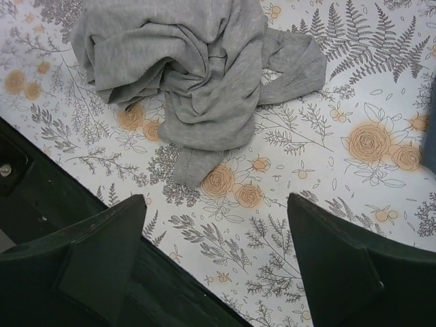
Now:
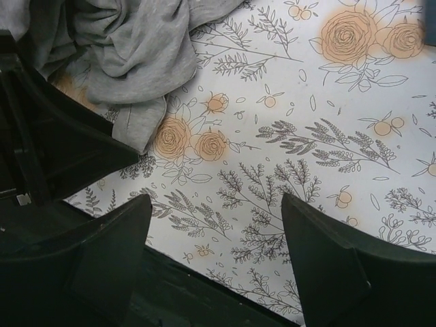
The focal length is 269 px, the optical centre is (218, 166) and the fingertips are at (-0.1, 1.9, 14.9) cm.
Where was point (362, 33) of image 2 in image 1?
[379, 144]
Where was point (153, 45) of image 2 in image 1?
[228, 113]
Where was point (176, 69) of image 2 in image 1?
[239, 134]
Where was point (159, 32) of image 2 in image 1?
[236, 106]
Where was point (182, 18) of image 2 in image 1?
[254, 100]
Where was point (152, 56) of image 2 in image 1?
[223, 119]
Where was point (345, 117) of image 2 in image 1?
[355, 200]
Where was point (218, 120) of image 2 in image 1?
[259, 177]
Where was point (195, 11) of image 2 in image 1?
[262, 94]
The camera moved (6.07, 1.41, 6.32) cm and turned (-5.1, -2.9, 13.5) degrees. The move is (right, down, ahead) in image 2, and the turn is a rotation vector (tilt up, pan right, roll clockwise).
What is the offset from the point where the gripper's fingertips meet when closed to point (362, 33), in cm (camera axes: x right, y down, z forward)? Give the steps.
Same point in image 1: (379, 144)
Lens distortion: small
With the camera's turn undone = (379, 144) rotated by (5.1, 2.9, -13.5) degrees = (388, 78)
Parallax in y = 78 - 33 = 45 px
Pixels from centre = 78 - 166 = -88 px
Depth = (focal length × move down - pixels from centre × move ahead) / parallax = (269 × 1.41 - (-88) × 6.32) / 45 = (379.29 - (-556.16)) / 45 = 935.45 / 45 = 20.8 cm
Right of the camera ≈ 11.3 cm
Down from the camera ≈ -10.4 cm
From the fingertips = (right, down, depth) - fingertips = (11.3, -10.4, 20.8) - (-0.1, 1.9, 14.9) = (11.4, -12.3, 5.9) cm
Would the fingertips close on that exact spot? no
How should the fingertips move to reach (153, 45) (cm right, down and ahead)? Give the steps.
Same point in image 1: (228, 113)
Lens distortion: small
With the camera's turn undone = (228, 113) rotated by (5.1, 2.9, -13.5) degrees = (226, 85)
Parallax in x = 226 - 153 = 73 px
Pixels from centre = 226 - 218 = 8 px
Depth = (focal length × move right - pixels from centre × move ahead) / parallax = (269 × 6.07 - 8 × 6.32) / 73 = (1632.83 - 50.56) / 73 = 1582.27 / 73 = 21.7 cm
Right of the camera = (x - centre x) × depth / focal length = (153 - 218) × 21.7 / 269 = -5.2 cm
Down from the camera = (y - centre y) × depth / focal length = (45 - 166) × 21.7 / 269 = -9.8 cm
From the fingertips = (right, down, depth) - fingertips = (-5.2, -9.8, 21.7) - (-0.1, 1.9, 14.9) = (-5.1, -11.7, 6.8) cm
Would the fingertips close on that exact spot? no
